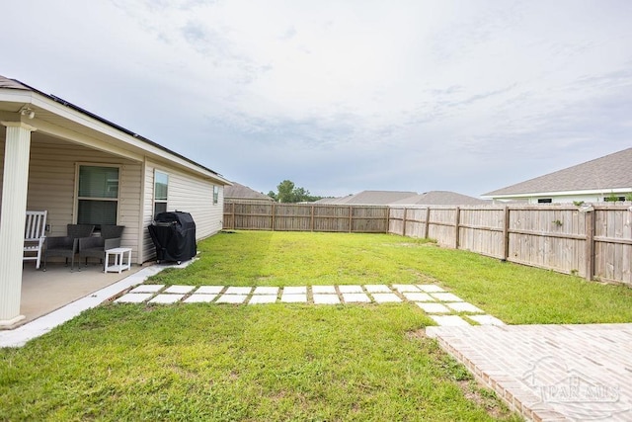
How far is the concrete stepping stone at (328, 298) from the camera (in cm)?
439.3
